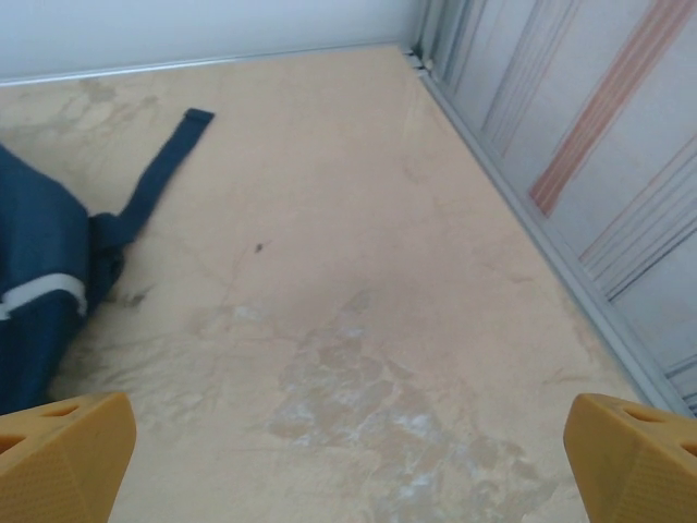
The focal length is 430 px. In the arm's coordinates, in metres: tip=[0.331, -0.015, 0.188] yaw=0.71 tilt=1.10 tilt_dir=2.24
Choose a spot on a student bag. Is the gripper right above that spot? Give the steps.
Student bag: at (39, 283)
Going straight down, the gripper lands at: (322, 507)
Gap right in the picture ≈ -0.159 m
Gap up in the picture ≈ 0.094 m
Picture right, in the arm's axes = (cos(yaw), sin(yaw)) = (cos(0.71), sin(0.71)) = (0.758, 0.652)
Picture up, in the arm's axes = (-sin(yaw), cos(yaw)) = (-0.652, 0.758)
Move = gap right * picture right + gap up * picture up = -0.159 * (0.758, 0.652) + 0.094 * (-0.652, 0.758) = (-0.182, -0.032) m
Goal = tip + move = (0.331, -0.015) + (-0.182, -0.032) = (0.149, -0.047) m
Distance to move = sqrt((-0.182)^2 + (-0.032)^2) = 0.185 m
Lined up (within 0.02 m)? 0.185 >= 0.02, so no
